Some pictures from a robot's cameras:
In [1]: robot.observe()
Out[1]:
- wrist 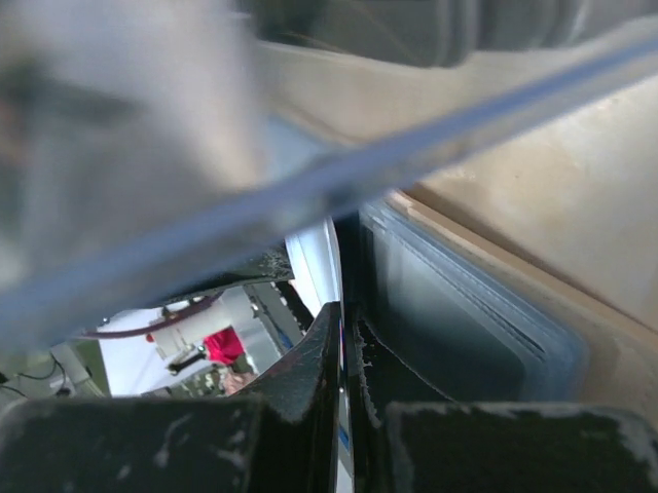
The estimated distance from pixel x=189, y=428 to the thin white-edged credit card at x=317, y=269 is 15.4cm.
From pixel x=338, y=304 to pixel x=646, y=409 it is 8.9cm.
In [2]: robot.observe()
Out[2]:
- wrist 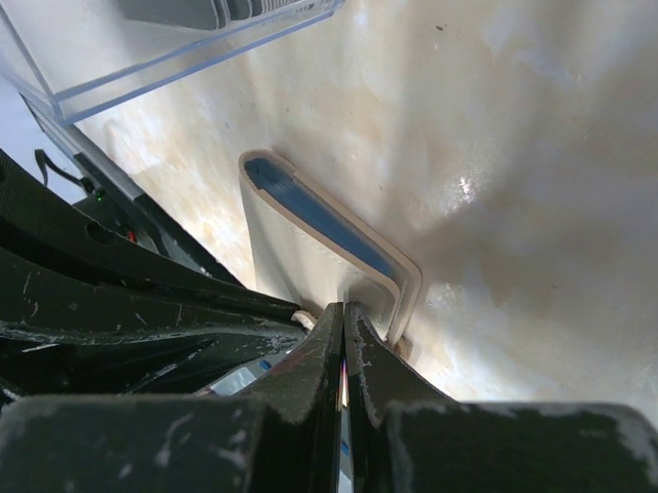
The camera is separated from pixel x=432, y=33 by 8.6cm.
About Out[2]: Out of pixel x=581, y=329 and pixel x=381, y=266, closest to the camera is pixel x=581, y=329.
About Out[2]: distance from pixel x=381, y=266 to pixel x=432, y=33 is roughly 6.8cm
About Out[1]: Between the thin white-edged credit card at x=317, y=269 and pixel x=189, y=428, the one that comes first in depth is pixel x=189, y=428.
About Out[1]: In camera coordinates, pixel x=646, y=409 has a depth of 6.8cm.
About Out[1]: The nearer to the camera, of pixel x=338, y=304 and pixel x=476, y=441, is pixel x=476, y=441.
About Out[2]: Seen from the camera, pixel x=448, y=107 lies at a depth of 9.2cm.
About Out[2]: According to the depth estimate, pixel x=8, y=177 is 11.8cm from the camera.
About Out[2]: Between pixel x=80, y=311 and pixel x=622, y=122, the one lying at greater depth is pixel x=80, y=311.
